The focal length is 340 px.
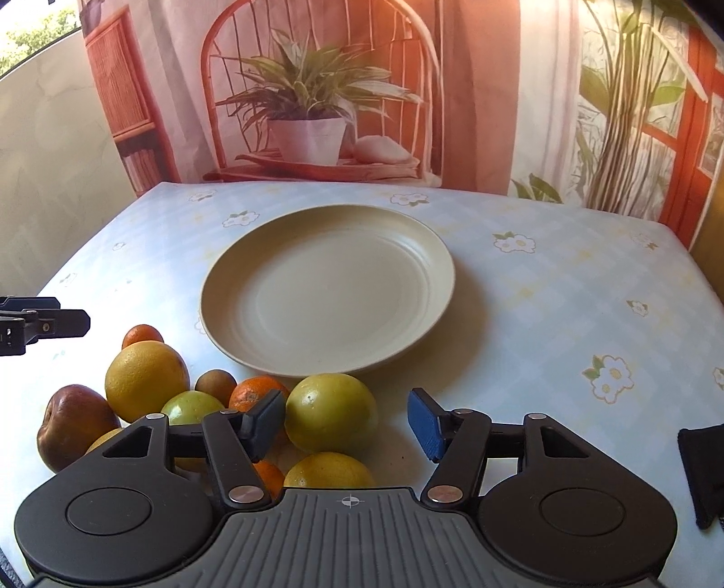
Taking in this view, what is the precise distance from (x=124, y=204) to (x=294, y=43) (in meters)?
0.78

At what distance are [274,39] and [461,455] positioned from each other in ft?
1.86

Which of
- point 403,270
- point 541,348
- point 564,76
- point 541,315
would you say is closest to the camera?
point 541,348

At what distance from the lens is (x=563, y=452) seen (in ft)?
0.23

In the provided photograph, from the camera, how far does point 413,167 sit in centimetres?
48.9

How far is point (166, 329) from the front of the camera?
268mm

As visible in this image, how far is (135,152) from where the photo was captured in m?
0.60

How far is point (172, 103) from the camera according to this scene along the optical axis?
499 millimetres

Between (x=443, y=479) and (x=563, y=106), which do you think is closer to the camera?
(x=443, y=479)

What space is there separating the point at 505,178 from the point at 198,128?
22.21 inches

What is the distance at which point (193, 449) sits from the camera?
0.08 meters

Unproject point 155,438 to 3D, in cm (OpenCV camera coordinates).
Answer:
(-4.9, 3.1, 7.2)

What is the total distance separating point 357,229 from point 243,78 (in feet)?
1.26

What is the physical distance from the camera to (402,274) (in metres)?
0.27

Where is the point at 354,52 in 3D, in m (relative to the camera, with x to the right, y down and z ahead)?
(0.009, -0.374, 0.374)

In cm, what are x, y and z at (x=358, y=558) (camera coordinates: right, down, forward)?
(0.1, 3.7, 4.2)

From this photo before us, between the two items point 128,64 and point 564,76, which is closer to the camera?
point 564,76

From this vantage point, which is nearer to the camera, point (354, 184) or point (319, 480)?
point (319, 480)

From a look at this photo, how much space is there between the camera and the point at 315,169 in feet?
1.77

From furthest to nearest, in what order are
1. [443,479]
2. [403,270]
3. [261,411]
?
1. [403,270]
2. [261,411]
3. [443,479]

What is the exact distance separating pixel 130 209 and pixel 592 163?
76.9 centimetres

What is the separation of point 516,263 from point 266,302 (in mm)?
223

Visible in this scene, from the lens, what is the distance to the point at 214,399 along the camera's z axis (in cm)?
17.6
